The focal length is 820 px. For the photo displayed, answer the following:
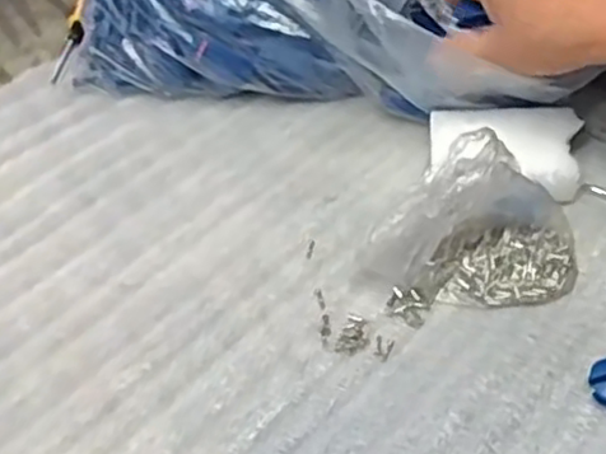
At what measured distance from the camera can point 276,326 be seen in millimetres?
404

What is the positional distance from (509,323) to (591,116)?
0.570 ft

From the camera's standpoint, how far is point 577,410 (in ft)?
1.148

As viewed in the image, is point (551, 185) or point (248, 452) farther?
point (551, 185)

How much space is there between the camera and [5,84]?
55.6 cm

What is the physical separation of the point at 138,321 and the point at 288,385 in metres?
0.084

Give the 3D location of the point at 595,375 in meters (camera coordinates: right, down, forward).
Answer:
(0.130, 0.067, 0.348)

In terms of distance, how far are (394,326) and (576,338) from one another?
88 millimetres

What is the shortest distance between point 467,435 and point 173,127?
0.266 meters

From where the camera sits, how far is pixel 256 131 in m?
0.505

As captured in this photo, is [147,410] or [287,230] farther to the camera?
[287,230]

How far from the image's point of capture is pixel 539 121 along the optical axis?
446 millimetres

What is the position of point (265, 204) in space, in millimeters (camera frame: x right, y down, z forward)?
(-19, -12, 466)

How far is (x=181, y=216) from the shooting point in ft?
1.528

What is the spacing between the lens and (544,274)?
395 millimetres

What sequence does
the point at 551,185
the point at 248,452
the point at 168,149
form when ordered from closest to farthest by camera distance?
the point at 248,452
the point at 551,185
the point at 168,149

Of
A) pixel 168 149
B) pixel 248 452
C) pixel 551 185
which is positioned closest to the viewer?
pixel 248 452

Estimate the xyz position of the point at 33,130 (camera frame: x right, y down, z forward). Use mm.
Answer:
(-154, -57, 525)

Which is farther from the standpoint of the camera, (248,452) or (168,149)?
(168,149)

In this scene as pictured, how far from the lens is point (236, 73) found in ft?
1.656

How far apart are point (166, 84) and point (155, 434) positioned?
9.17 inches

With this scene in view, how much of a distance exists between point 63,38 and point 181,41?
0.427 feet

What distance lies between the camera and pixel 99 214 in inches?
18.57
